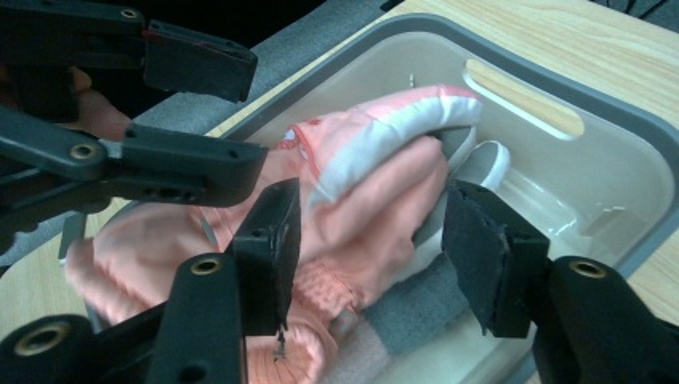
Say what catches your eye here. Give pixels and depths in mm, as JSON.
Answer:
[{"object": "white-grey coating", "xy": [401, 120], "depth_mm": 163}]

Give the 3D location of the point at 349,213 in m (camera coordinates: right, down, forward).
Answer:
(0.005, 0.010, 0.155)

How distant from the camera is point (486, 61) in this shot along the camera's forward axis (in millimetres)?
211

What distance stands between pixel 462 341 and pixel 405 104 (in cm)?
14.2

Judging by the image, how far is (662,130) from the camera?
0.504 ft

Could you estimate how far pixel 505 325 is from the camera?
0.215 ft

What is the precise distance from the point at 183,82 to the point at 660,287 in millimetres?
274

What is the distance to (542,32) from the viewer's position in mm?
318

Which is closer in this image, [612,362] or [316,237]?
[612,362]

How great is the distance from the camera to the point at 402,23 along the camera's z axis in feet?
0.776

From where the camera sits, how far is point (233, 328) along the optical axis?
52 millimetres

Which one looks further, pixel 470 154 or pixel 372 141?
pixel 470 154

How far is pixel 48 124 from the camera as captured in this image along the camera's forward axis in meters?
0.084

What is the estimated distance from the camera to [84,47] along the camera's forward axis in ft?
0.396

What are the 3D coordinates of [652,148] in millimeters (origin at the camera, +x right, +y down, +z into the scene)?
(145, -20, 159)

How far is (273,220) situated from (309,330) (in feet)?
0.270

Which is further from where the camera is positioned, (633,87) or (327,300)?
(633,87)
